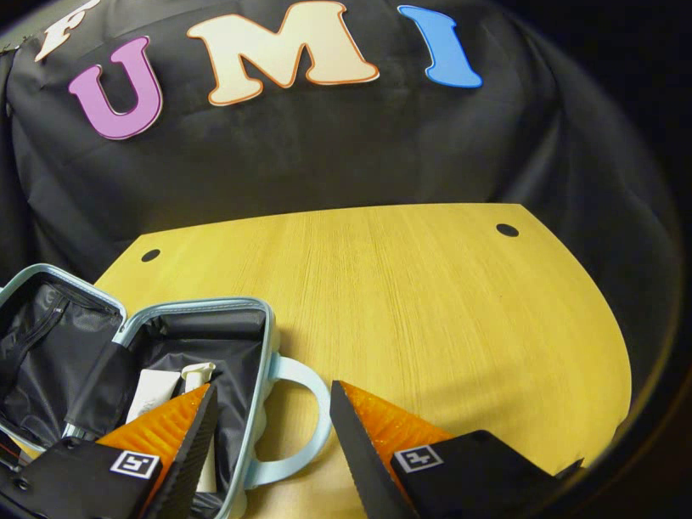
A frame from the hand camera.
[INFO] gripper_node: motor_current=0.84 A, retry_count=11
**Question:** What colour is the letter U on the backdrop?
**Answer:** The letter U is purple.

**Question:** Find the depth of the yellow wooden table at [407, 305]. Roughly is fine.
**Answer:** 0.39 meters

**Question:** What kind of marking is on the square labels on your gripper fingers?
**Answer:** Black-and-white fiducial-style pattern

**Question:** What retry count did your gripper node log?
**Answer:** The logged retry count is 11.

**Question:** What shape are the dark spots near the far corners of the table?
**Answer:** Round

